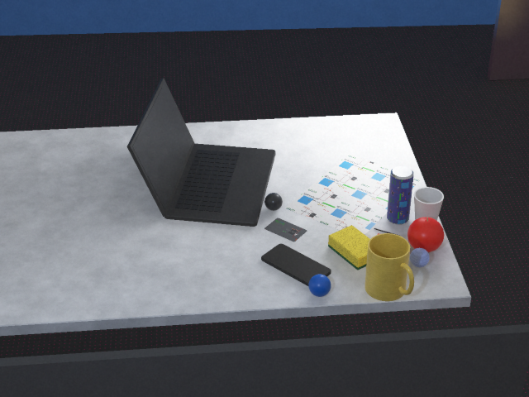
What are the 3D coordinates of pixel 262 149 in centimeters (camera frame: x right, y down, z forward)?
(-0.5, -12.8, 250.8)

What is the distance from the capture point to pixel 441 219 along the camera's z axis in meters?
3.52

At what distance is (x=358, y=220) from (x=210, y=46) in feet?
8.49

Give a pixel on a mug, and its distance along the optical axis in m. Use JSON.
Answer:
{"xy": [388, 271], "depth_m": 1.989}

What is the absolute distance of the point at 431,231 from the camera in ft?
6.97

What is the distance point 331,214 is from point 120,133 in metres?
0.66

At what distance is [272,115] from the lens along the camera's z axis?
4.14m

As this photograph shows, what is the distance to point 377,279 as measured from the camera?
6.598ft

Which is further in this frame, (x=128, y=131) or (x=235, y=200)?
(x=128, y=131)

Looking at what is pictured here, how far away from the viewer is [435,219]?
2227 mm

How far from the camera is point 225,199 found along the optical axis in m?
2.32

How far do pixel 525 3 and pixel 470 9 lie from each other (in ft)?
2.18

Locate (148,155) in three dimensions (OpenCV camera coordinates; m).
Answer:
(-0.271, -0.099, 2.250)

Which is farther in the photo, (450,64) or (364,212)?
(450,64)

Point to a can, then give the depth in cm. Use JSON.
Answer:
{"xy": [400, 195], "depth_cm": 220.5}

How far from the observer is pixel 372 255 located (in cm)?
199.0

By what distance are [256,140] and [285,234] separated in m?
0.42

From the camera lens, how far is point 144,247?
7.179 feet
